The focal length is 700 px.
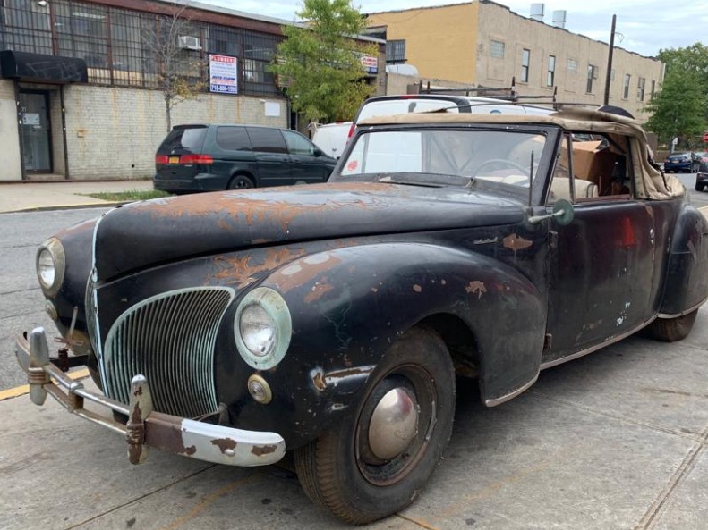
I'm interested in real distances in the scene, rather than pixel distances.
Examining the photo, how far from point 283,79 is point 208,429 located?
22.8 meters

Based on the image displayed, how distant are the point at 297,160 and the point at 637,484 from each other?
12.7 m

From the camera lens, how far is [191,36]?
71.7ft

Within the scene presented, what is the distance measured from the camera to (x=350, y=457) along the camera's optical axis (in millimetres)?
2553

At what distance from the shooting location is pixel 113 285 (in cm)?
278

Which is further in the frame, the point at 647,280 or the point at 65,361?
the point at 647,280

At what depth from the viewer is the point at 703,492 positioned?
10.0 feet

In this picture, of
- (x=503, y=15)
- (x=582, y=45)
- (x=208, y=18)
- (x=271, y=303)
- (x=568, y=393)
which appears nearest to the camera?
(x=271, y=303)

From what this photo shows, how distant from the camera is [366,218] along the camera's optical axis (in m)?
2.92

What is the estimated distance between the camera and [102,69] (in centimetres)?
1999

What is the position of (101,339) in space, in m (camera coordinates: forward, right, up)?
(2.85, -1.03, -0.30)

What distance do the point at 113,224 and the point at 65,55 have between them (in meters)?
18.7

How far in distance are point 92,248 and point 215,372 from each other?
108cm

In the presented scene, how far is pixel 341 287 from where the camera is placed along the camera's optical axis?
2.43 metres

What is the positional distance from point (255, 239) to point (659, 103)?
171ft

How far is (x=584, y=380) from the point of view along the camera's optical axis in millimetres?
4454

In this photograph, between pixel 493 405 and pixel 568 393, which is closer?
pixel 493 405

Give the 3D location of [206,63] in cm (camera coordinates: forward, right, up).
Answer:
(2247, -472, 643)

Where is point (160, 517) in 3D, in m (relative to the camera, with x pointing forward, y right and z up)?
(2.78, -0.78, -1.01)

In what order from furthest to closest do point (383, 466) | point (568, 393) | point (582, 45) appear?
point (582, 45) → point (568, 393) → point (383, 466)

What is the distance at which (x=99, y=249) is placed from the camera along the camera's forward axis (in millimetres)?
2791

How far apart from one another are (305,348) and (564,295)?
186 cm

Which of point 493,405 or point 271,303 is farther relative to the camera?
point 493,405
